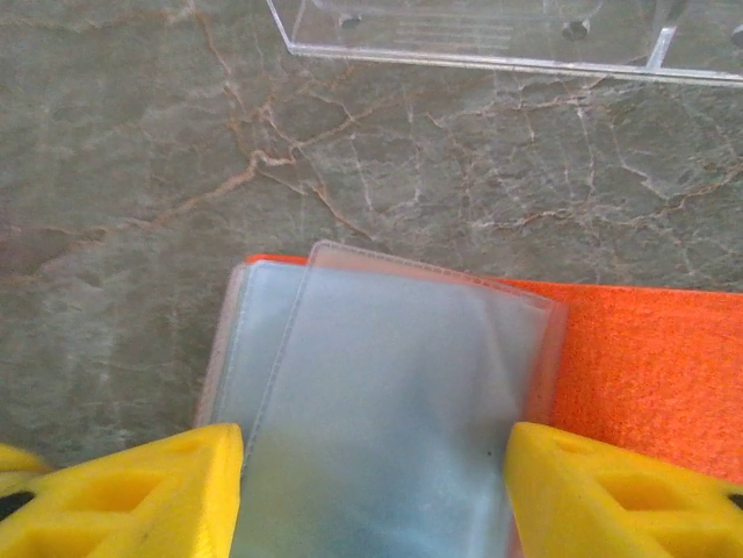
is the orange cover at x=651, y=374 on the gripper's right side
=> Yes
